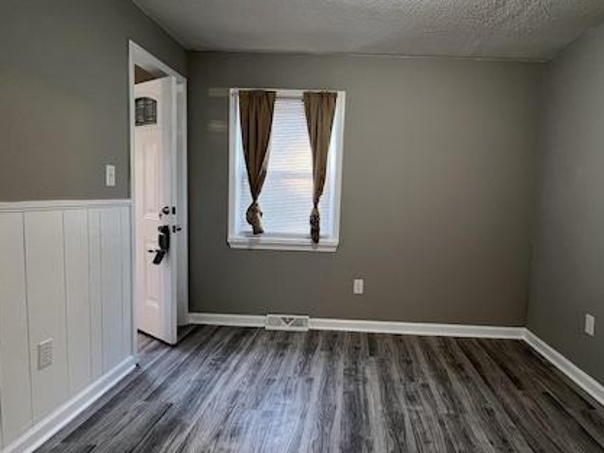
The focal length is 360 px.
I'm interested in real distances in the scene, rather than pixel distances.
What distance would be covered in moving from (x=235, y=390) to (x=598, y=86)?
9.95ft

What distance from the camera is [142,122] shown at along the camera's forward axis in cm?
301

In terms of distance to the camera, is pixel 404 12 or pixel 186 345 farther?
pixel 186 345

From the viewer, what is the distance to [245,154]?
10.4 feet

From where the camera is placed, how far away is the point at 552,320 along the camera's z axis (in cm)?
257

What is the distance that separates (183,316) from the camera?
11.0ft

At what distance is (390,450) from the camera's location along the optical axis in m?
1.66

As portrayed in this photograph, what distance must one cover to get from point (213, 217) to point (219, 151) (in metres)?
0.59

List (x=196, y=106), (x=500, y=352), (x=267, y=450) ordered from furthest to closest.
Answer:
(x=196, y=106), (x=500, y=352), (x=267, y=450)

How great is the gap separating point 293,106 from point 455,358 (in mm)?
2460

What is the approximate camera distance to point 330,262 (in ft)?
10.5

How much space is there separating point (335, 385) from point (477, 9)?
2.52m

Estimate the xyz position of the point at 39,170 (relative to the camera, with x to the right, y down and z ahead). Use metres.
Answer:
(-1.16, -0.26, 1.78)

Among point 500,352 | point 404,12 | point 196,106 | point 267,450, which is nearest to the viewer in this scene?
point 267,450

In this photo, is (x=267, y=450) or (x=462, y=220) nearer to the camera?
(x=267, y=450)

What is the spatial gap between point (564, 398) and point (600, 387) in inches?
9.0

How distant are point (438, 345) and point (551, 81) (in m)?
2.37

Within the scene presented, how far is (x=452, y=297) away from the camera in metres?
3.07

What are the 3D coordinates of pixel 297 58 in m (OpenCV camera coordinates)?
(-0.01, -1.43, 3.08)

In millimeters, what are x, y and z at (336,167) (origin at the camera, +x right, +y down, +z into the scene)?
(326, -520, 3121)

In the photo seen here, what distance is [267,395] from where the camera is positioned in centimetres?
218

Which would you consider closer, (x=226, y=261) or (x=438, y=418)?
(x=438, y=418)

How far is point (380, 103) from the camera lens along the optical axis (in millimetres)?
3015
